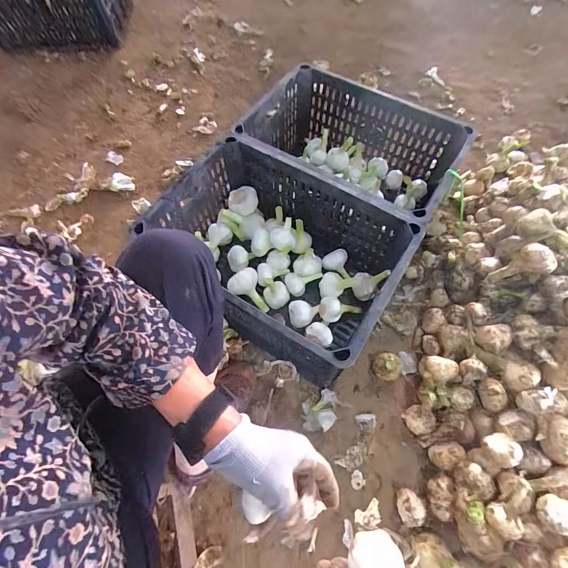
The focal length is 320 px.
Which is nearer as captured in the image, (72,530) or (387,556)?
(72,530)

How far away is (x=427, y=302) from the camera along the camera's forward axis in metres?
0.715

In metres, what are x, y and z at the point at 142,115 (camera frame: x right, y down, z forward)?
(-0.399, -0.477, 0.910)

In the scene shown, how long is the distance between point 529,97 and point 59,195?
1.453m

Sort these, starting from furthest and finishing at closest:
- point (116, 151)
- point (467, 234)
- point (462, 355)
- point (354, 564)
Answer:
point (116, 151), point (467, 234), point (462, 355), point (354, 564)

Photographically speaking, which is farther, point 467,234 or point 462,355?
point 467,234

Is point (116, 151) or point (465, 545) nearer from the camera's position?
point (465, 545)

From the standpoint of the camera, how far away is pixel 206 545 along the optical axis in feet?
1.797

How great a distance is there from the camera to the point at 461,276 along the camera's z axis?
0.679 metres

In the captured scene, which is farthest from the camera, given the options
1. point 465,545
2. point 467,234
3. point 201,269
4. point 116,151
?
point 116,151

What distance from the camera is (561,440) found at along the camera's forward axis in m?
0.477

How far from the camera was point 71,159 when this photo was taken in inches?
33.38

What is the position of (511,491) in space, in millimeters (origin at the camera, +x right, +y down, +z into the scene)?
(335, 306, 474)

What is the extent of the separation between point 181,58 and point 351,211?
2.554ft

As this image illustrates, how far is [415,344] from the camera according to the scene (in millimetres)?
683

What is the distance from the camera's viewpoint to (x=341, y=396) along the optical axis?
0.655 metres

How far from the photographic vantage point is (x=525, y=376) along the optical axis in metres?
0.535

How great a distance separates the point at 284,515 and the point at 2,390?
25.1 centimetres

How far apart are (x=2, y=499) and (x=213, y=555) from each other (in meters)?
0.485

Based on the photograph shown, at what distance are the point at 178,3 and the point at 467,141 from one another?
958 mm

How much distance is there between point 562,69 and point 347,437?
1.447 meters

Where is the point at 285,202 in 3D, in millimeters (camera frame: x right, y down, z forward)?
(3, -191, 756)

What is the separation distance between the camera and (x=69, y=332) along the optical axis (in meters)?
0.285
